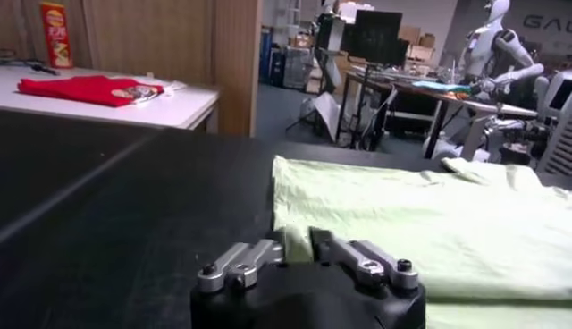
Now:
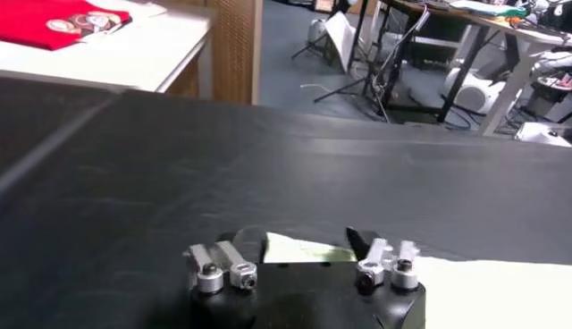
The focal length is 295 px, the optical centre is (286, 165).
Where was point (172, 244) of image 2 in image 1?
[203, 189]
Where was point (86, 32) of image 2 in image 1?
[136, 97]
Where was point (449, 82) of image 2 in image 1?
[424, 148]
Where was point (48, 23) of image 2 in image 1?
[112, 91]
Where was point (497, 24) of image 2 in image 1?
[448, 98]
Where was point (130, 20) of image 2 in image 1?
[162, 91]
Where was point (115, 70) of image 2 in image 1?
[157, 118]
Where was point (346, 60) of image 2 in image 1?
[333, 131]
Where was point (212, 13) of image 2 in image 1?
[219, 88]
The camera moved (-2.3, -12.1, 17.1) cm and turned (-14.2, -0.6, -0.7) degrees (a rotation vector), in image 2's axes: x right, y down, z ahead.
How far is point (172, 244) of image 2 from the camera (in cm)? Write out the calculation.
Match in image 1: (203, 189)
Lens distortion: small
Without the rotation = (203, 189) rotated by (14.2, 0.6, 0.7) degrees = (206, 114)
Disparity in y = 114 - 244 = -130 px
Pixels from centre = 114 - 165 = -51 px
Depth = (focal length × move down - pixels from centre × move ahead) / disparity = (295 × (-12.1) - (-51) × 17.1) / (-130) = (-3569.5 - (-872.1)) / (-130) = -2697.4 / (-130) = 20.7 cm
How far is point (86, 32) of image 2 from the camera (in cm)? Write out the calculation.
Match in image 1: (136, 97)
Lens distortion: small
Without the rotation = (136, 97) rotated by (14.2, 0.6, 0.7) degrees = (127, 12)
Disparity in x = 127 - 86 = 41 px
Pixels from centre = 127 - 286 = -159 px
Depth = (focal length × move right - pixels from centre × move ahead) / disparity = (295 × (-2.3) - (-159) × 17.1) / 41 = (-678.5 - (-2718.9)) / 41 = 2040.4 / 41 = 49.8 cm
